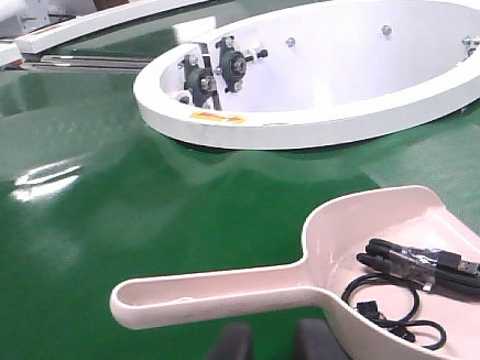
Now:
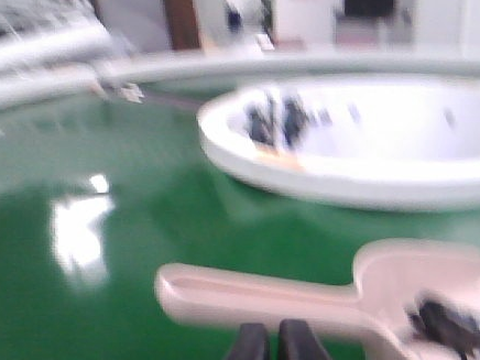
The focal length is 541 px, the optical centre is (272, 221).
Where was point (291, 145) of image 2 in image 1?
[232, 90]
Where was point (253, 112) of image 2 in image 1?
[188, 64]
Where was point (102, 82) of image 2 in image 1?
[26, 53]
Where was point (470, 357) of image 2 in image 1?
[420, 287]
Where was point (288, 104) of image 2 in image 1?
[223, 47]
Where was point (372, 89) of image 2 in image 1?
[305, 15]
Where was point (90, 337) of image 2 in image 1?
[59, 337]
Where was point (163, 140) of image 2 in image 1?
[99, 110]
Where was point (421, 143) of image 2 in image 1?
[362, 62]
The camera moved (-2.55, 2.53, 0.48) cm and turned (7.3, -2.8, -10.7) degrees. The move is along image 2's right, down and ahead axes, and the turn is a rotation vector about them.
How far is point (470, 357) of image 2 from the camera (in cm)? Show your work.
Match in image 1: (420, 287)
Lens distortion: small
Without the rotation = (420, 287) rotated by (-7.3, 2.8, 10.7) degrees = (431, 390)
Parallax in x = 431 - 470 = -39 px
Pixels from centre = 431 - 272 = 159 px
Depth = (focal length × move right - pixels from centre × move ahead) / parallax = (541 × (-2.55) - 159 × 0.48) / (-39) = (-1379.55 - 76.32) / (-39) = -1455.87 / (-39) = 37.3 cm
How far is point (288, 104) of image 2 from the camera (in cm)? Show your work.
Match in image 1: (223, 47)
Lens distortion: small
Without the rotation = (223, 47) rotated by (-7.3, 2.8, 10.7) degrees = (276, 117)
Parallax in y = 117 - 104 = 13 px
Pixels from centre = 117 - 221 = -104 px
Depth = (focal length × move down - pixels from centre × move ahead) / parallax = (541 × 2.53 - (-104) × 0.48) / 13 = (1368.73 - (-49.92)) / 13 = 1418.65 / 13 = 109.1 cm
